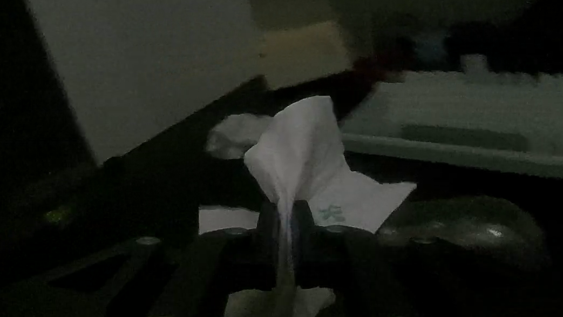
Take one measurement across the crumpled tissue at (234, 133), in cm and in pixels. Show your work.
Physical span ≈ 6.9 cm
Endpoints: (214, 156), (253, 114)
Span in pixels = √((253 − 214)² + (156 − 114)²) = 57 px
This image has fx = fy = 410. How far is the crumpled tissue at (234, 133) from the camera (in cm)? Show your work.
Distance = focal length × physical span / span in pixels = 410 × 6.9 / 57 = 49.6 cm
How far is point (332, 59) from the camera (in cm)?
55.2
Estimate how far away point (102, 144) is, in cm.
126.8
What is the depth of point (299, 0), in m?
0.58
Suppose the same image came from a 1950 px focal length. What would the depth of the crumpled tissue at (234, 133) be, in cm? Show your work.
Distance = focal length × physical span / span in pixels = 1950 × 6.9 / 57 = 236.1 cm
